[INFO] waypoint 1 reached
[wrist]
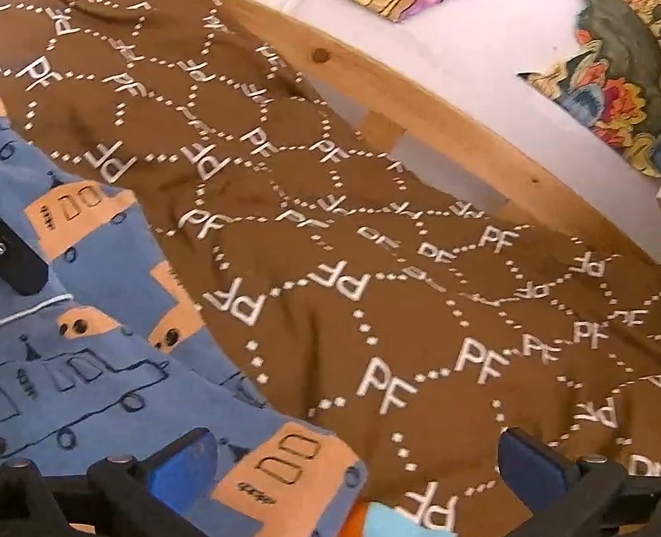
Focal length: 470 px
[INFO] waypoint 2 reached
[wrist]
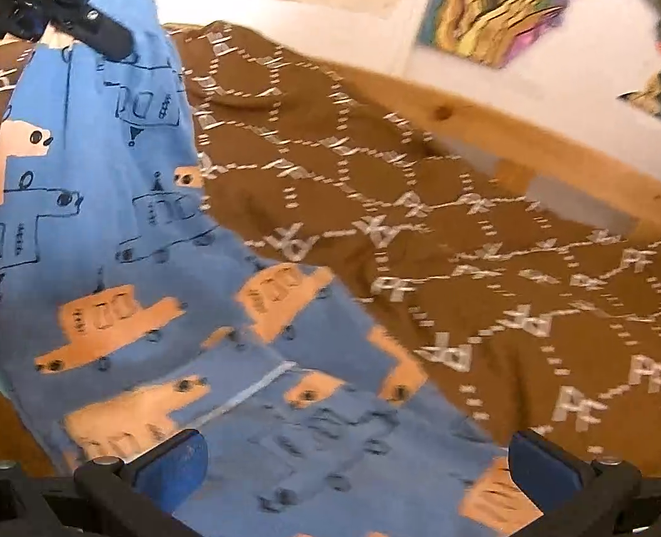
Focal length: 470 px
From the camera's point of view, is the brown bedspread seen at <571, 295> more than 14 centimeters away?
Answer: yes
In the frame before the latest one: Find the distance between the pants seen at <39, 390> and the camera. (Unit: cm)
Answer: Relative to the camera, the pants seen at <39, 390> sits at a depth of 16.2 centimeters.
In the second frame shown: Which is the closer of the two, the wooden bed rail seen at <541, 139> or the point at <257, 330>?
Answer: Comparing how far the wooden bed rail seen at <541, 139> and the point at <257, 330> are from the camera, the nearer is the point at <257, 330>.
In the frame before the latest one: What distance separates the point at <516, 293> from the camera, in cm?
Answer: Looking through the camera, the point at <516, 293> is about 41.0 centimeters away.
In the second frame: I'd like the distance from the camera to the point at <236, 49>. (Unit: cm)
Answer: The point at <236, 49> appears at a camera distance of 50.6 centimeters.
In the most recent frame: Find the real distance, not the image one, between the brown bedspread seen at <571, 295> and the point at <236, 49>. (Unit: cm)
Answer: The distance from the brown bedspread seen at <571, 295> to the point at <236, 49> is 44.5 centimeters.
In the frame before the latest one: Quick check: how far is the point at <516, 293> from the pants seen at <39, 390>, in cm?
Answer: distance from the point at <516, 293> to the pants seen at <39, 390> is roughly 38.5 centimeters
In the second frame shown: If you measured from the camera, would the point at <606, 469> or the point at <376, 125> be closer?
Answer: Weighing the point at <606, 469> against the point at <376, 125> for camera distance, the nearer is the point at <606, 469>.
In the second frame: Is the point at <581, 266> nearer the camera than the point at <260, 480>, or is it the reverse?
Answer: When the point at <581, 266> and the point at <260, 480> are compared by distance to the camera, the closer is the point at <260, 480>.
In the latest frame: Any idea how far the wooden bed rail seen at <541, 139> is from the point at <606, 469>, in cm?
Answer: As the crow flies, the wooden bed rail seen at <541, 139> to the point at <606, 469> is 52.5 centimeters.
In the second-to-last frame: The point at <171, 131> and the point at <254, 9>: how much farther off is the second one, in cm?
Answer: The camera's distance to the point at <254, 9> is greater than its distance to the point at <171, 131> by 17.4 centimeters.
